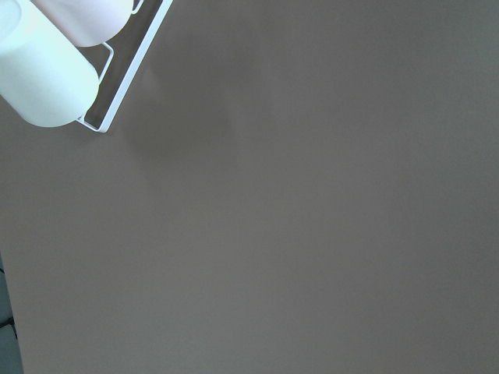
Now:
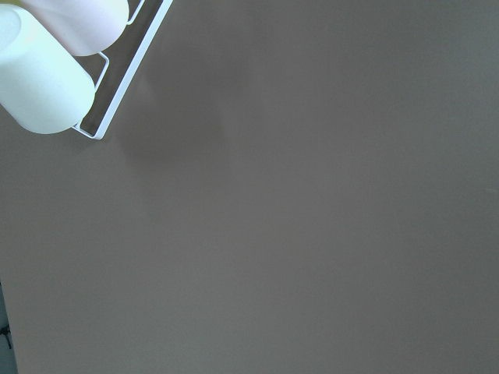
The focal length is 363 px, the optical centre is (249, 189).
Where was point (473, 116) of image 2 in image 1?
[495, 111]
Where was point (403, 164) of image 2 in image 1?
[419, 161]
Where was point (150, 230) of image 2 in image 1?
[155, 226]
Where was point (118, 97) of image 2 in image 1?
[123, 89]
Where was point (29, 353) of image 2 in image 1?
[34, 348]
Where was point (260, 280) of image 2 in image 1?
[269, 279]
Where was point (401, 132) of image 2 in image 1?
[418, 127]
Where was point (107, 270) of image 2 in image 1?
[113, 267]
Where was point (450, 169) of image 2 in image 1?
[469, 166]
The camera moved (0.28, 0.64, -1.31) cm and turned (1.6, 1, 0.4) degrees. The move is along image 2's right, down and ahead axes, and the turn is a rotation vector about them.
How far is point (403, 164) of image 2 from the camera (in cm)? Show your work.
Same point in image 1: (419, 161)
Lens distortion: small
With the camera's turn undone = (419, 161) rotated by (-1.6, -1, -0.4) degrees = (411, 170)
Disparity in x = 411 - 403 = 8 px, too small to triangulate
Depth by eye ≈ 36.6 cm
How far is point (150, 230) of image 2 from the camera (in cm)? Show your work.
Same point in image 1: (155, 226)
Lens distortion: small
With the camera's turn undone = (155, 226) rotated by (-1.6, -1, -0.4) degrees = (148, 237)
Disparity in y = 237 - 230 = 7 px, too small to triangulate
Depth by eye ≈ 40.7 cm
